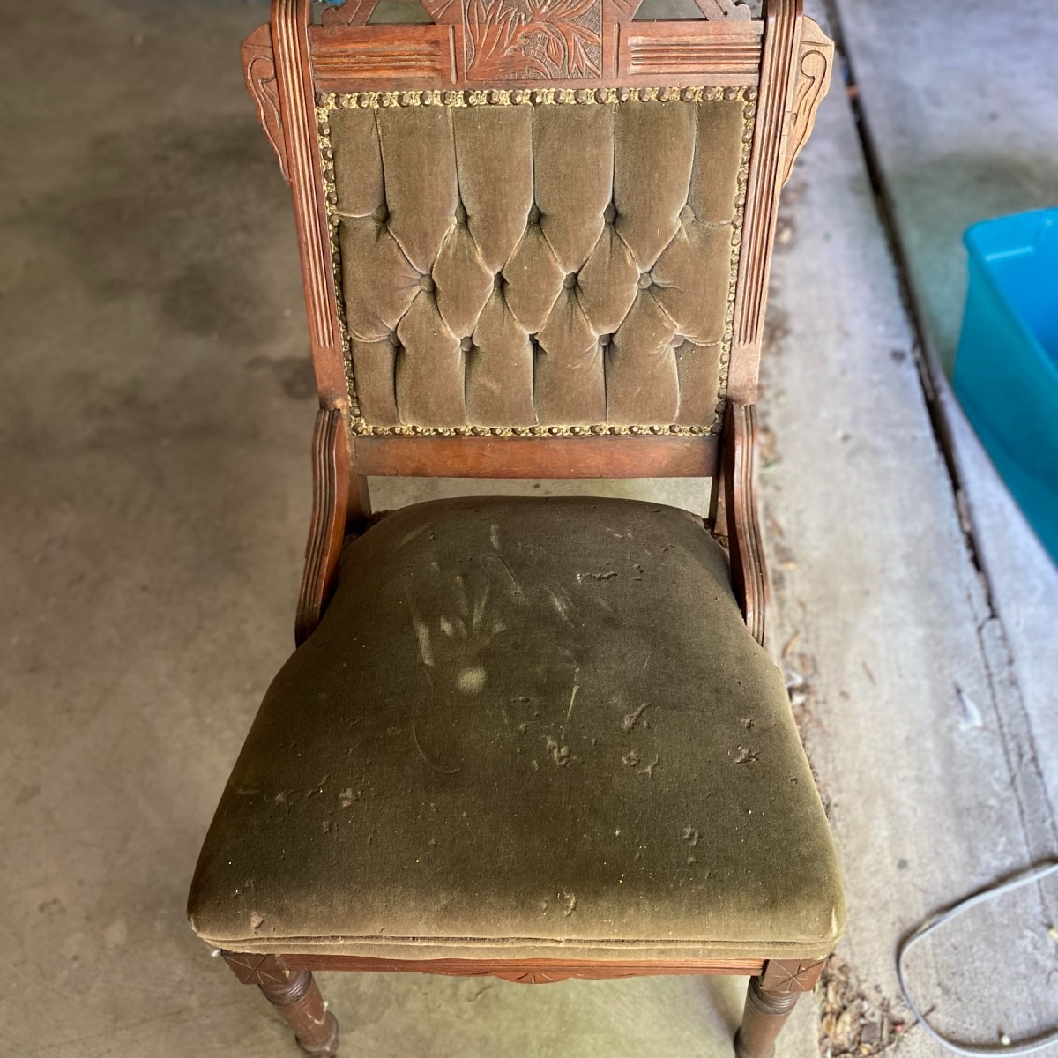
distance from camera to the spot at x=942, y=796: 1.584 m
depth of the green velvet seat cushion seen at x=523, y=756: 1.143 m
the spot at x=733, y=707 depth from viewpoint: 1.175 m
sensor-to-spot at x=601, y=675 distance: 1.190 m
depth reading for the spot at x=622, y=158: 1.218 m
